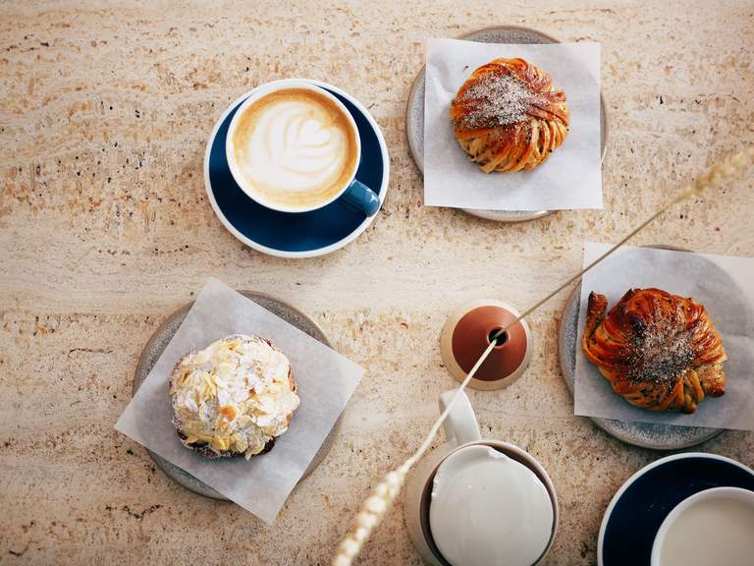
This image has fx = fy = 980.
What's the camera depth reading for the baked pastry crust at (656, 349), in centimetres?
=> about 74.2 centimeters
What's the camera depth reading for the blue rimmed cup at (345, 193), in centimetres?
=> about 73.5 centimeters
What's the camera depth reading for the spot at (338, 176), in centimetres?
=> about 74.8 centimeters
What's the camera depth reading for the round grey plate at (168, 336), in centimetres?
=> about 75.1 centimeters
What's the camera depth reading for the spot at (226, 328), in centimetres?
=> about 75.2 centimeters
